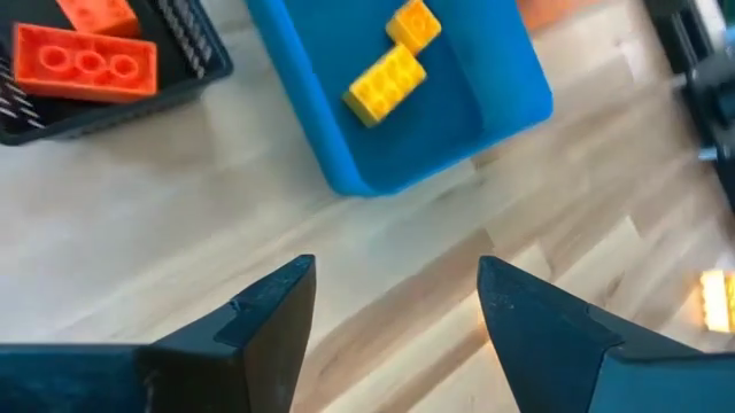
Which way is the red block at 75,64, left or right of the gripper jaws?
Left, as far as I can tell.

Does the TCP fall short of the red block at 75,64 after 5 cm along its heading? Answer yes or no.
yes

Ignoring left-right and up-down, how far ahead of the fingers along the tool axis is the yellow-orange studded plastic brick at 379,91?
Roughly 19.8 cm ahead of the tips.

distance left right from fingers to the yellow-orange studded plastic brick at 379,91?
0.4 cm to the left or so.

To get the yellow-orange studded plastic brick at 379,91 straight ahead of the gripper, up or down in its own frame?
Move up.

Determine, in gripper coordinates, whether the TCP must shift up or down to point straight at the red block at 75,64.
Go up.

